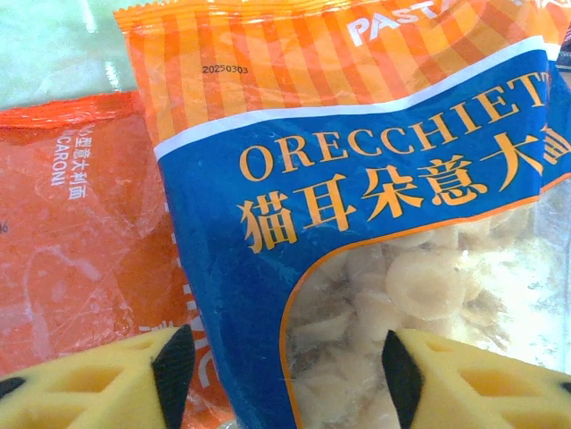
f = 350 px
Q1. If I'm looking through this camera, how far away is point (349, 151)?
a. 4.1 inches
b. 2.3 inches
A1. a

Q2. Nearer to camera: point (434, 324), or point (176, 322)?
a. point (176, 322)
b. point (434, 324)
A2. b

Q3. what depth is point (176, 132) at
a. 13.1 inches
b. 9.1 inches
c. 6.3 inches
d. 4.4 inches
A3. d

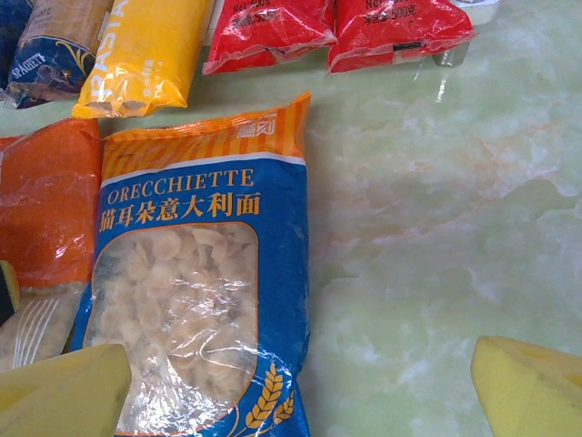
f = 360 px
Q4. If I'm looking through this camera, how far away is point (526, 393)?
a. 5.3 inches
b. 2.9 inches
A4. b

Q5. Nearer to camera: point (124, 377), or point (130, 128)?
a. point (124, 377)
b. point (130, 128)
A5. a

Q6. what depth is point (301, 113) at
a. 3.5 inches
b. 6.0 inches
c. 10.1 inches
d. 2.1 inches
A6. c

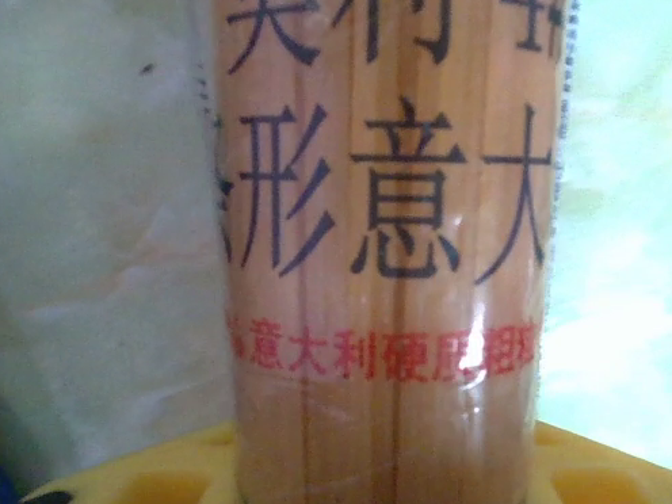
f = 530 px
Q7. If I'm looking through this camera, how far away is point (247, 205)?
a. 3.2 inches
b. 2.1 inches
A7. b

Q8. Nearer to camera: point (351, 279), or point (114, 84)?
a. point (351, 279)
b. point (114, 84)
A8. a

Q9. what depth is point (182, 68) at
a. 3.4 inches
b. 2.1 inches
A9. a

